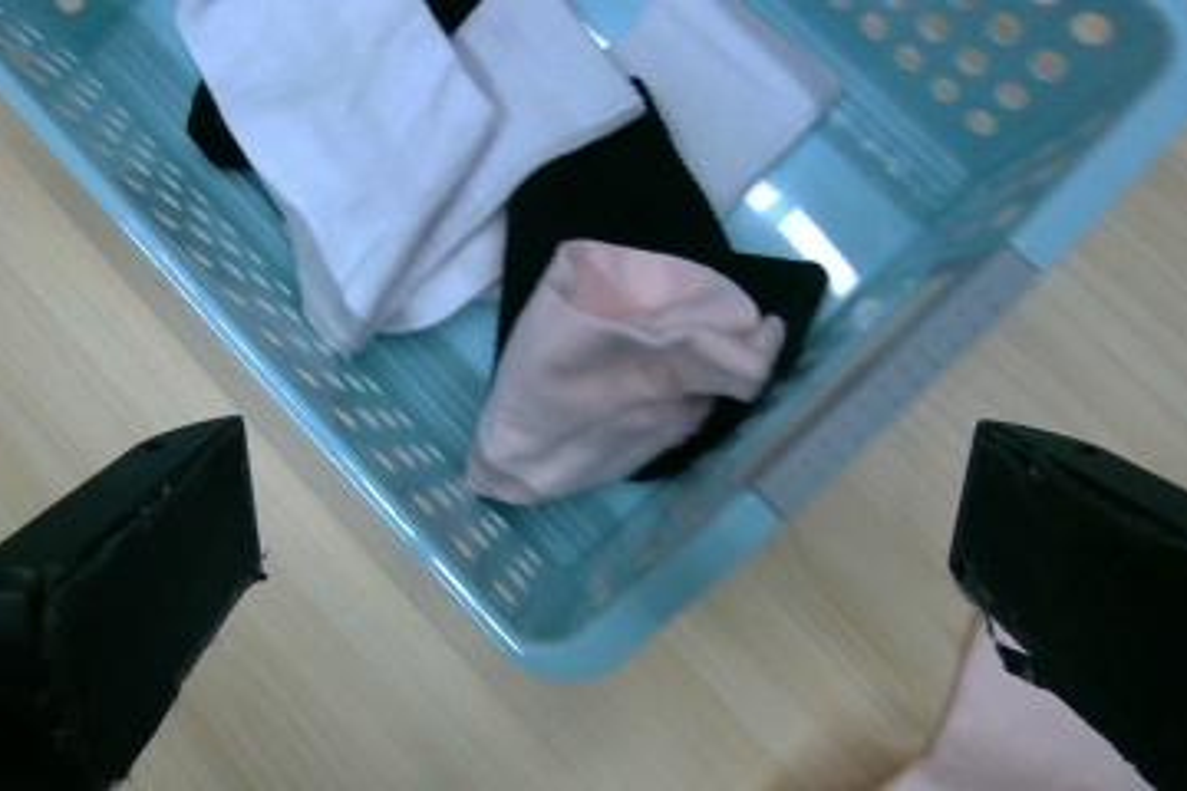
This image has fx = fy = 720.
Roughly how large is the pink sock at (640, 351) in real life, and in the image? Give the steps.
Real size ≈ 7.2 cm
Edges: (584, 488), (678, 263)
Size in the image = √((678 − 584)² + (488 − 263)²) = 244 px
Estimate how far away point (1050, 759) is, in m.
0.23
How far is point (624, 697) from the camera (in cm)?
24.1
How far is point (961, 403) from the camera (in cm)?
23.6
